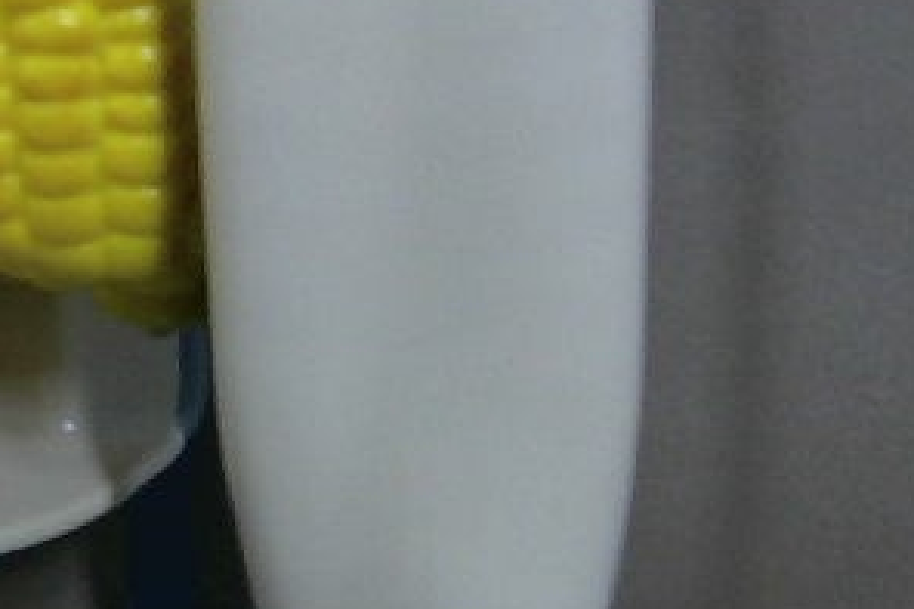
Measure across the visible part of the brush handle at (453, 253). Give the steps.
Physical size ≈ 3.4 cm
Endpoints: (211, 253), (643, 253)
Apparent size = 643 − 211 = 432 px
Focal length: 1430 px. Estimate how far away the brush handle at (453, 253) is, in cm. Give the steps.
Distance = focal length × physical size / apparent size = 1430 × 3.4 / 432 = 11.3 cm
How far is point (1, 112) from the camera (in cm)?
14.0
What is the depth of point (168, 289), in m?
0.144
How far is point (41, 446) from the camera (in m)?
0.190
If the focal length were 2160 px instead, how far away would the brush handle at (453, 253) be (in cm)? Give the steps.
Distance = focal length × physical size / apparent size = 2160 × 3.4 / 432 = 17.0 cm
